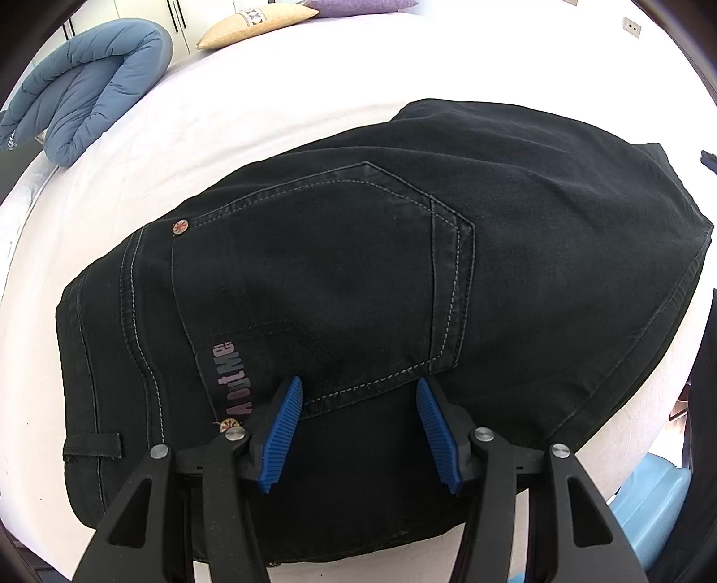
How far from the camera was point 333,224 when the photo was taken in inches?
5.32

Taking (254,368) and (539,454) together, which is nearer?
(539,454)

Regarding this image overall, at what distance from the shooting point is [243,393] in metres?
0.113

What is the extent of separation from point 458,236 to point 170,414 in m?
0.174

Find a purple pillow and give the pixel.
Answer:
(358,5)

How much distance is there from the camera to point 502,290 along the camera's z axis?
0.398 feet

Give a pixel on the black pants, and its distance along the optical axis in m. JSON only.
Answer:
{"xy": [358, 278], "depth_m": 0.126}

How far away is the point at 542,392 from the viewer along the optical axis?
10.7 cm

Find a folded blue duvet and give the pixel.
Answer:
(85,90)

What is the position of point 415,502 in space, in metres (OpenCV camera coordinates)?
(0.025, 0.084, 0.095)

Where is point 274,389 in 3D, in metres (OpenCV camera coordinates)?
(-0.037, 0.036, 0.114)

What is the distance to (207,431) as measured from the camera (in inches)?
4.17

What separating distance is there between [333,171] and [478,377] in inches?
5.26

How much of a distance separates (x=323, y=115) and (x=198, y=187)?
5.02 inches

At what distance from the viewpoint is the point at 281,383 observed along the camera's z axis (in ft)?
0.368

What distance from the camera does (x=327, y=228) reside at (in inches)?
5.31

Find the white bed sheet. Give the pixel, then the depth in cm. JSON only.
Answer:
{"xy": [215, 130], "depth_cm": 21.4}

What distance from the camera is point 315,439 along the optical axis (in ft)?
0.356

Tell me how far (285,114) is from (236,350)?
228 millimetres

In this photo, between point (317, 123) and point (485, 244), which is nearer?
point (485, 244)

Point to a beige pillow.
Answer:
(255, 22)

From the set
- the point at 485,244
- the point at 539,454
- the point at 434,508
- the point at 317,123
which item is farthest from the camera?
the point at 317,123

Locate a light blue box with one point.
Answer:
(645,506)
